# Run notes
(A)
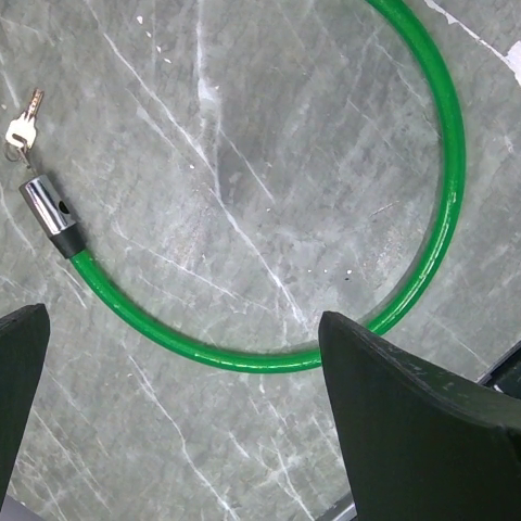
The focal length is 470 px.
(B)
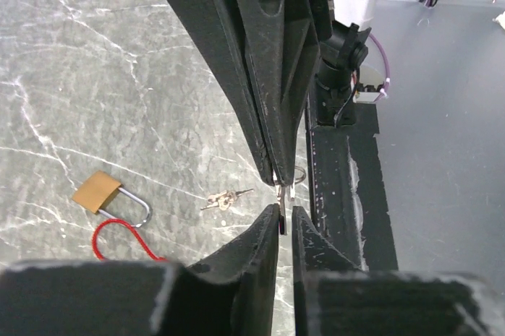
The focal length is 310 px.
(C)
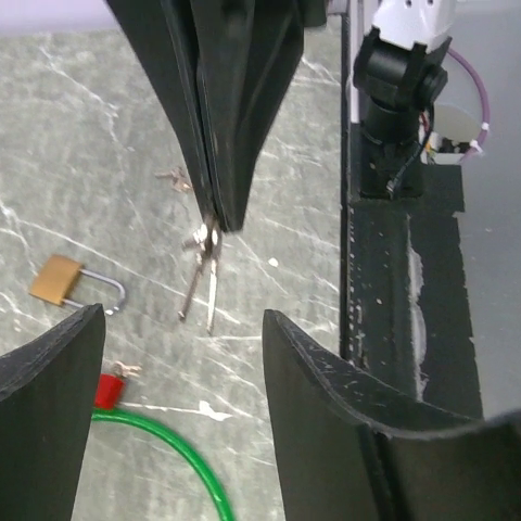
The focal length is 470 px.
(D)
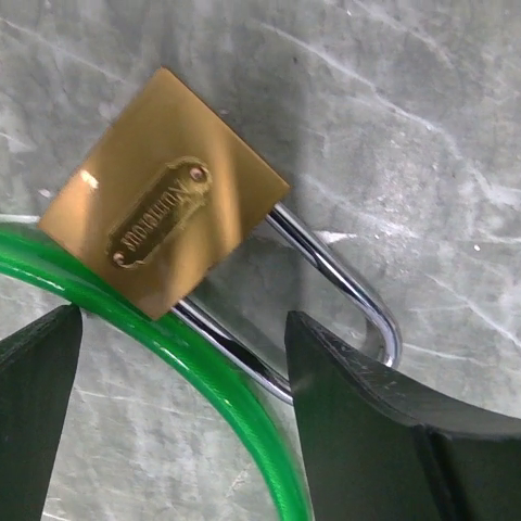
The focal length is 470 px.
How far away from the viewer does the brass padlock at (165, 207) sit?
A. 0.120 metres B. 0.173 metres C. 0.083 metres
A. 0.120 metres
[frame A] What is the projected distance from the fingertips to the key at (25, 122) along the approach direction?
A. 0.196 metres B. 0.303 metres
A. 0.196 metres
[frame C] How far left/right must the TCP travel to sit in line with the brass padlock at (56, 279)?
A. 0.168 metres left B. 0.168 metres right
A. 0.168 metres left
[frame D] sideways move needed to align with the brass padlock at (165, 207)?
0.003 metres left
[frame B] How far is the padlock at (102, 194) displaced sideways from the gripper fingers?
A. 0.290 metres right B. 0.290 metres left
B. 0.290 metres left
